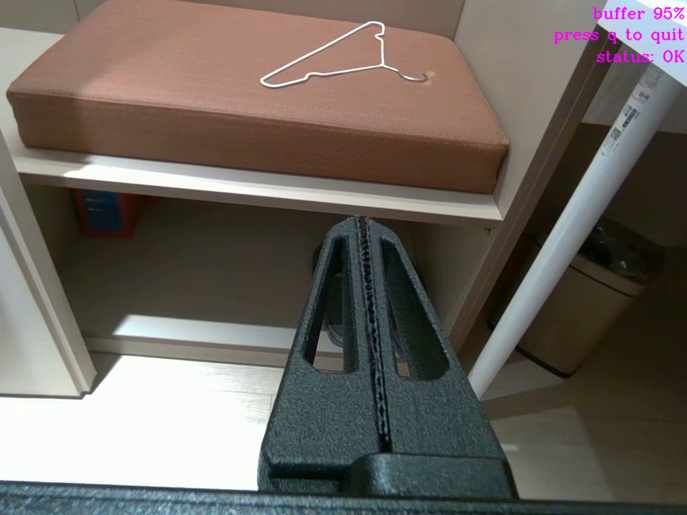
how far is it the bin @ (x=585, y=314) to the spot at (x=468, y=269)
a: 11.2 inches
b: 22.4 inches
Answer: a
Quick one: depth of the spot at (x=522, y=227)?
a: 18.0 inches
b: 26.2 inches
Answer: b
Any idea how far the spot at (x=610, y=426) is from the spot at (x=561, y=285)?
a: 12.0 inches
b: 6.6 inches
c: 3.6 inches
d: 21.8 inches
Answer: a
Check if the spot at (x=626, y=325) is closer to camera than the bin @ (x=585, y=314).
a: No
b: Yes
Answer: a
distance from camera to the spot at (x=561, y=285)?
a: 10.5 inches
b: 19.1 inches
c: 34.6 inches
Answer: c
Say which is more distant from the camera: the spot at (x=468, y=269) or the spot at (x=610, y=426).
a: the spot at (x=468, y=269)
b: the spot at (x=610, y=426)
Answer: b
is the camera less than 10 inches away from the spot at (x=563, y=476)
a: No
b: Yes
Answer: a
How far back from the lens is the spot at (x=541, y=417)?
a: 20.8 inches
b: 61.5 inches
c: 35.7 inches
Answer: c
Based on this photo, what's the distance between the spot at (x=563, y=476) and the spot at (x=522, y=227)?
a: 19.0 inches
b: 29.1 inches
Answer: a
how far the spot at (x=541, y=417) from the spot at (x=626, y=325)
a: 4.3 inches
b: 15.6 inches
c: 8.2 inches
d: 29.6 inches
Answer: b
